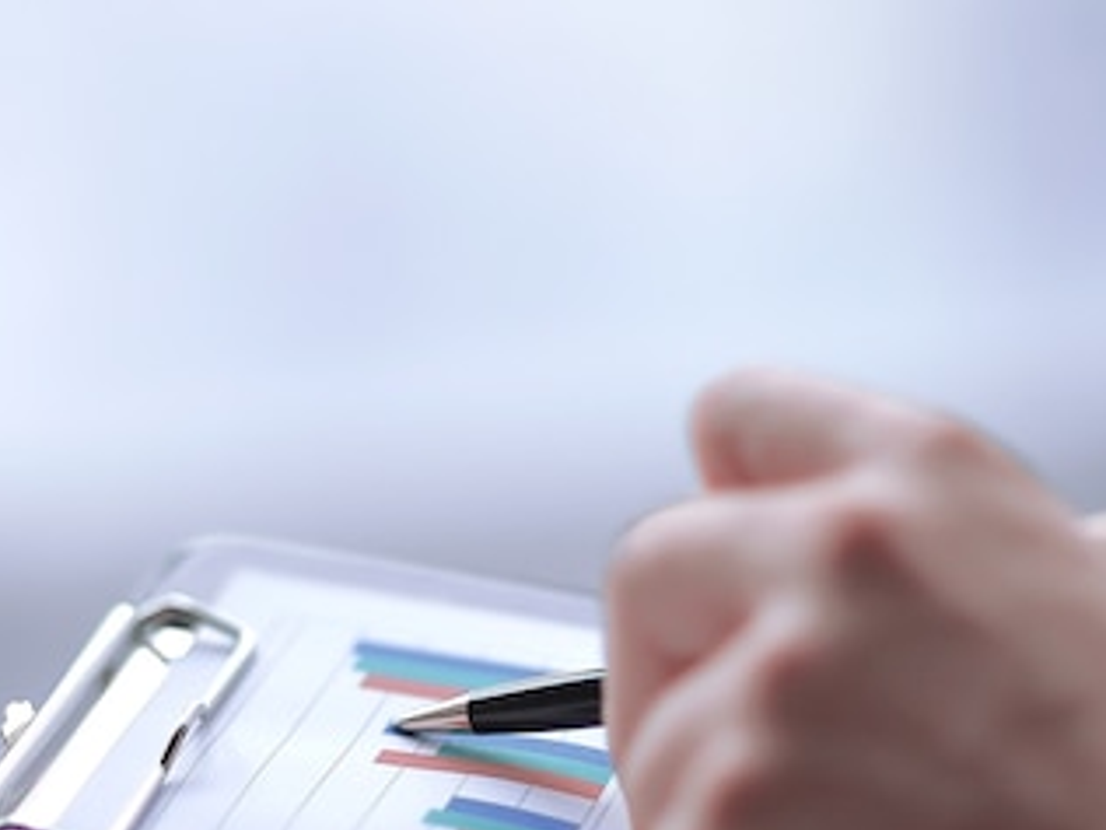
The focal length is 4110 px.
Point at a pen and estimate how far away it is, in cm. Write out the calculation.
Location: (516, 705)
Opposite edges: (390, 726), (600, 695)
Apparent size = √((600 - 390)² + (726 - 695)²) = 212 px
Physical size ≈ 5.3 cm
Distance from the camera = focal length · physical size / apparent size = 4110 · 5.3 / 212 = 102.8 cm
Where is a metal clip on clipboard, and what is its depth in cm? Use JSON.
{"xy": [75, 705], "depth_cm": 103.0}
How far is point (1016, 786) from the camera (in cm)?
83.1
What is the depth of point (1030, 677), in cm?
84.2
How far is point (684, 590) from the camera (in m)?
0.881
